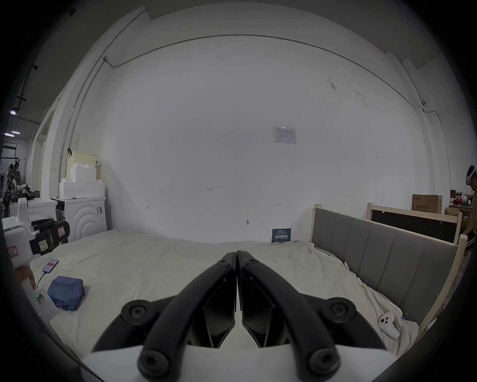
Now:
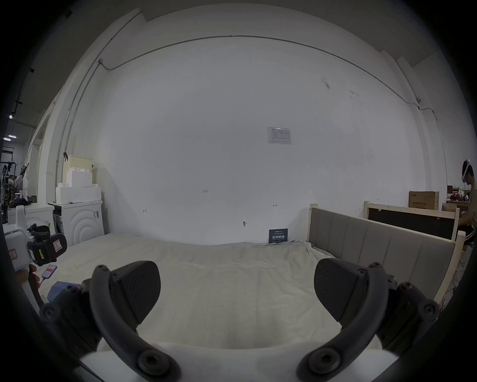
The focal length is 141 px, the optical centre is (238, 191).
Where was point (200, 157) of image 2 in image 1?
[205, 155]
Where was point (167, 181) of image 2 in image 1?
[171, 178]
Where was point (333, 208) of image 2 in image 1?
[337, 208]
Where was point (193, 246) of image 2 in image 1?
[196, 243]
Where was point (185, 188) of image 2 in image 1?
[189, 185]
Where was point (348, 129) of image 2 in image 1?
[353, 130]
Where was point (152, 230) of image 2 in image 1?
[155, 226]
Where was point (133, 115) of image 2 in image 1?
[138, 112]
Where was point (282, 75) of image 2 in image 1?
[287, 74]
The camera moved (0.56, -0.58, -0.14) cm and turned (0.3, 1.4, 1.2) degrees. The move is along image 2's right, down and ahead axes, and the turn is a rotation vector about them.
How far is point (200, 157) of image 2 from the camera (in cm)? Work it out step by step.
In image 1: (205, 155)
Lens distortion: small
Corrected for the turn = (205, 155) rotated by (-0.3, -1.4, -1.2) degrees = (201, 156)
Parallax in x = 201 - 200 = 1 px, too small to triangulate
Estimated depth ≈ 118.9 cm
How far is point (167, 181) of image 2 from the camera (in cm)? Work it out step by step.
In image 1: (171, 178)
Lens distortion: too large to triangulate
Estimated depth ≈ 118.6 cm
